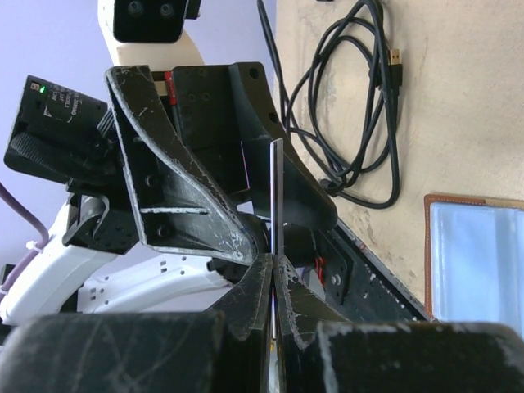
1. Compared with the brown cover at (431, 198), which side is the card holder at (521, 266) on in the image, left or right?
right
2. Which direction on screen, down or up, brings the card holder at (521, 266) to the brown cover at (431, 198)?
up
